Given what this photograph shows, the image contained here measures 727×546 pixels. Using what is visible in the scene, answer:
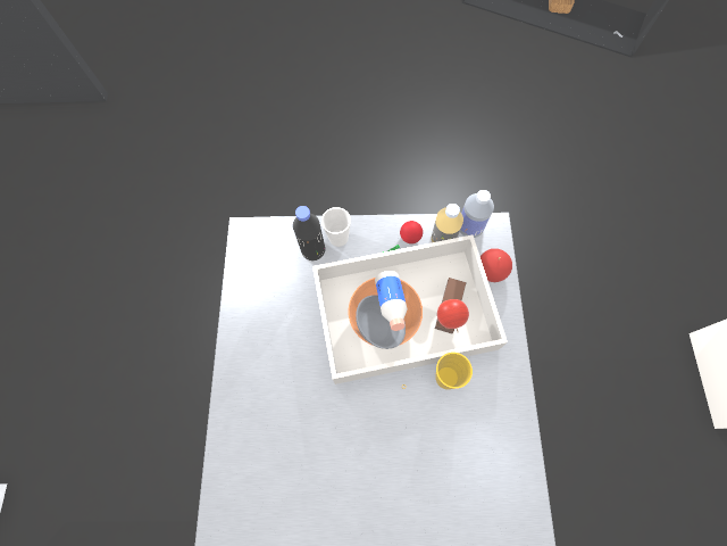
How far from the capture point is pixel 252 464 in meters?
0.989

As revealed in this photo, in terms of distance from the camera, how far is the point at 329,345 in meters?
1.003

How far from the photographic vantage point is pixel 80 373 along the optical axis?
1.699 m

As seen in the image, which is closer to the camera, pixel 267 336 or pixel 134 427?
pixel 267 336

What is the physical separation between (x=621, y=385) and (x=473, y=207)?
1.032m

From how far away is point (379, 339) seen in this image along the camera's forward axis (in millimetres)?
1024

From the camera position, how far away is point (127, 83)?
2.191m

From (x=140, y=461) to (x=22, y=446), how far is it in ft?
1.381

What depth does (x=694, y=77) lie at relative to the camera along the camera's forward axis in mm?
2141

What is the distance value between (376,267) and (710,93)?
6.487ft

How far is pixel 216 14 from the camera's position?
2.344m

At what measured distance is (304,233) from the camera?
1026mm

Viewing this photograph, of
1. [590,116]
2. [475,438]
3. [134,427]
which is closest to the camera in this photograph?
[475,438]

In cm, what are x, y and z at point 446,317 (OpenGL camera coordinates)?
(17.9, -9.6, -100.6)

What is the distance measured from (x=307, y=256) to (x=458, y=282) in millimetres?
366

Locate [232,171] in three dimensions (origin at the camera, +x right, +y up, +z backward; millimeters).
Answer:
(-561, 435, -2004)

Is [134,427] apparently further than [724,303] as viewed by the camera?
No
